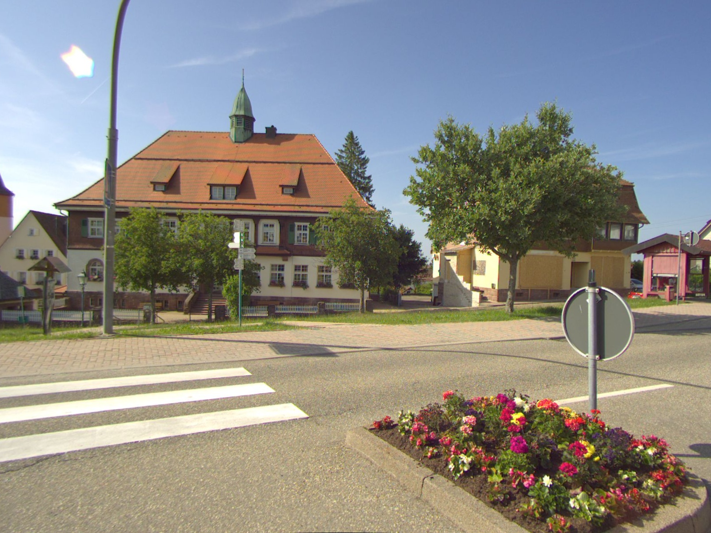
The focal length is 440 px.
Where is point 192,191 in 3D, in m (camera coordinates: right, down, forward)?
(-14.94, -6.61, 39.72)

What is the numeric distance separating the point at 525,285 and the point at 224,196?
91.0 feet

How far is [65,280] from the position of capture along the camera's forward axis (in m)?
38.4

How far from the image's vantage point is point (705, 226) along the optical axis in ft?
187

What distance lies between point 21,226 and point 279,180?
41151 mm

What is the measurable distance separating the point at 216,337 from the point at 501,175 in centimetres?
1029

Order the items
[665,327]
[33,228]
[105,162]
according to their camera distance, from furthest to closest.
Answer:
[33,228]
[665,327]
[105,162]

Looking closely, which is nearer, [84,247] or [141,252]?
[141,252]

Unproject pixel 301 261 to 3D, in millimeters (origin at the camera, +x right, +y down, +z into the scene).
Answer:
(-4854, -401, 38777)

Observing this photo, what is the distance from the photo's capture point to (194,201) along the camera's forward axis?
3851 cm

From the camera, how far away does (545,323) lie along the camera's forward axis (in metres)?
12.5

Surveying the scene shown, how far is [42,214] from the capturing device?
59.4m

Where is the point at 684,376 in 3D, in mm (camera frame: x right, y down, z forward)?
(4914, 1586, 6667)

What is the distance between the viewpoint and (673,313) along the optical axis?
16.8m

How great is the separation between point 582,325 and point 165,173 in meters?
42.6

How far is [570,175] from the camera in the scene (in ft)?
40.5

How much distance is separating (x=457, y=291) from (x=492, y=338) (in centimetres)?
3083

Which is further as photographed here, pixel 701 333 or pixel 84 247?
pixel 84 247

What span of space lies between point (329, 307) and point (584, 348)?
95.9 ft

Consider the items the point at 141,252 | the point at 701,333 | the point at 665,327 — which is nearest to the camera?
the point at 701,333

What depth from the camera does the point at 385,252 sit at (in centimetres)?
3205

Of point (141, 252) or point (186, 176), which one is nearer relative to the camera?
point (141, 252)

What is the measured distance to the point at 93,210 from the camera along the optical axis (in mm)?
38361
